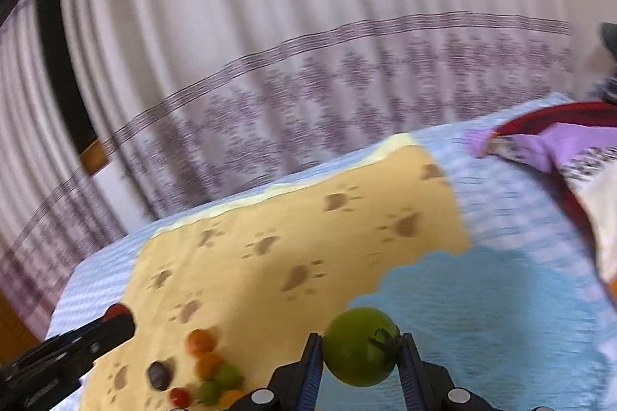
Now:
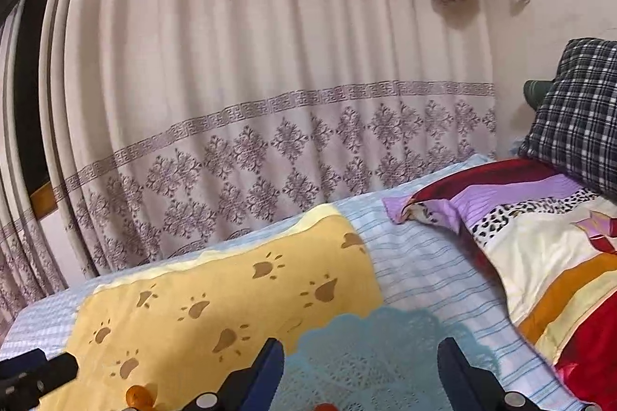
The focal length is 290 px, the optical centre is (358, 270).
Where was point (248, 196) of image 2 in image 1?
[314, 128]
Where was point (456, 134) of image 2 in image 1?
[531, 70]
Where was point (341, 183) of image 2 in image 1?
[413, 115]
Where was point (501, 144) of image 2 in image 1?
[579, 85]
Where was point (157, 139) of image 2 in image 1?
[212, 79]
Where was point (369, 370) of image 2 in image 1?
[456, 316]
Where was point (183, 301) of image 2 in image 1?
[250, 237]
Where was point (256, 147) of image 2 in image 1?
[320, 79]
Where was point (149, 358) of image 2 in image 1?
[212, 299]
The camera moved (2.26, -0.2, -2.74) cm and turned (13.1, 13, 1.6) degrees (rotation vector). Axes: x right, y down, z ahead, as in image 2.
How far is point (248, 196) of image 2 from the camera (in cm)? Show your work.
Match in image 1: (314, 128)
Lens distortion: too large to triangulate
Estimated depth ≈ 80.0 cm
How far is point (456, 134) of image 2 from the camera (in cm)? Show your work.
Match in image 1: (531, 70)
Lens distortion: too large to triangulate
Estimated depth ≈ 94.2 cm
